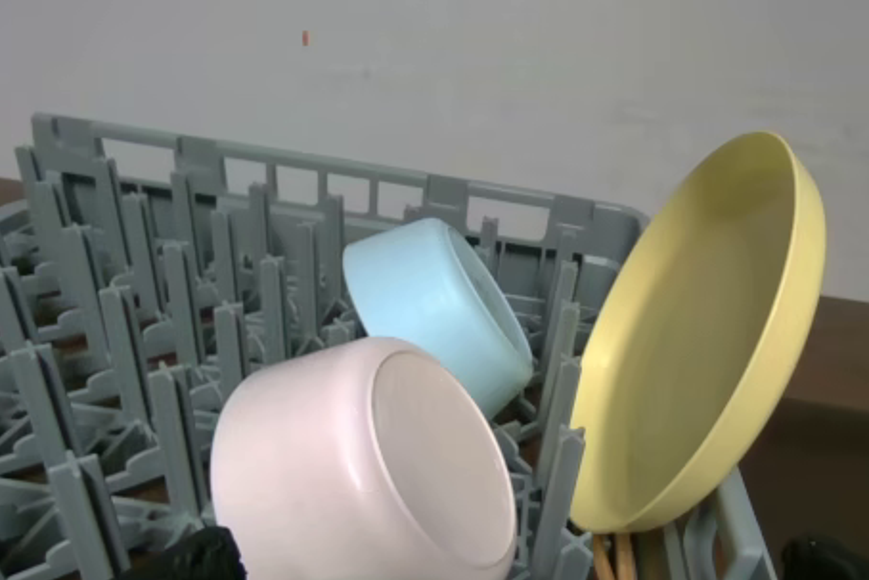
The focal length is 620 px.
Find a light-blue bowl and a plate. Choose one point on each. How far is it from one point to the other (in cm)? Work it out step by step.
Light-blue bowl: pixel (427, 295), depth ≈ 27.6 cm
Plate: pixel (703, 324), depth ≈ 28.6 cm
Gap in the image plane ≈ 12.6 cm
Depth gap = 28.6 − 27.6 = 1.0 cm
Distance = √(gap in the image plane² + depth gap²) = √(12.6² + 1.0²) = 12.6 cm
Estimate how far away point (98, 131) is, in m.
0.43
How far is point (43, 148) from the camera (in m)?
0.43
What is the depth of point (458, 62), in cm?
53.5
